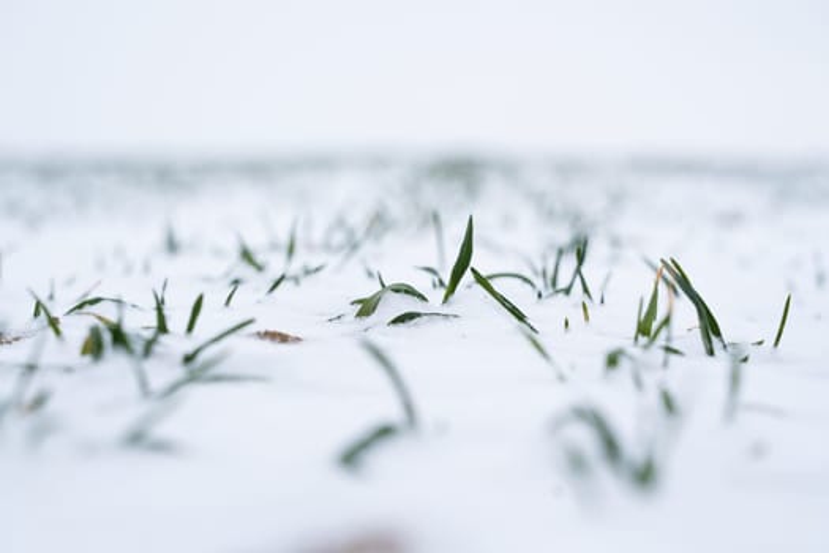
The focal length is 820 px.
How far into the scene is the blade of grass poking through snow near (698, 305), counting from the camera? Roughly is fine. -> 39 cm.
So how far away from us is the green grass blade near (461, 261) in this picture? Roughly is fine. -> 45 cm.
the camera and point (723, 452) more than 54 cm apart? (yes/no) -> No.
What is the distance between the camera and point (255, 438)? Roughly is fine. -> 31 cm.
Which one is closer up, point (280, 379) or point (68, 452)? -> Point (68, 452).
